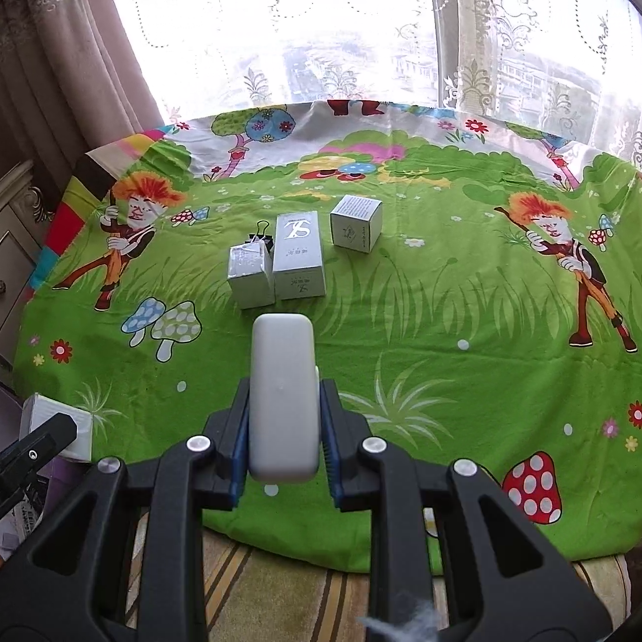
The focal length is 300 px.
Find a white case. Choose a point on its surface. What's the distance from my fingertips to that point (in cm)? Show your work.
Where the fingertips would meet: pixel (290, 390), depth ~ 12.9 cm
White case: pixel (284, 380), depth ~ 9.6 cm
Ahead = object depth - fingertip depth = 9.6 - 12.9 = -3.3 cm
Right of the fingertips ~ -0.2 cm
Down from the fingertips ~ -1.3 cm
Total distance = sqrt(ahead**2 + right**2 + down**2) = sqrt((-3.3)**2 + (-0.2)**2 + (-1.3)**2) = 3.6 cm
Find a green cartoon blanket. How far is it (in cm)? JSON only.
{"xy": [504, 328], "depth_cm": 20.8}
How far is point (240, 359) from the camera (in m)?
0.244
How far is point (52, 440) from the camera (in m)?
0.118
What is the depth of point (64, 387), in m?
0.246
